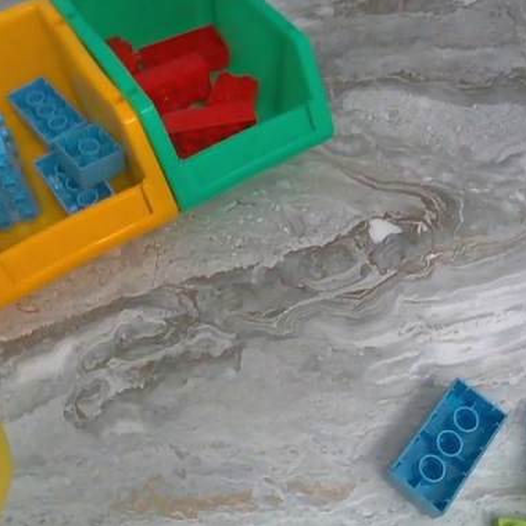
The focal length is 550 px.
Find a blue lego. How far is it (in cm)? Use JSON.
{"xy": [40, 106], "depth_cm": 38.9}
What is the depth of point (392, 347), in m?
0.325
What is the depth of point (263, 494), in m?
0.283
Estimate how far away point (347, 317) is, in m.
0.335
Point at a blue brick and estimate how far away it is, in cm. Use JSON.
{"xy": [439, 460], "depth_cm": 27.2}
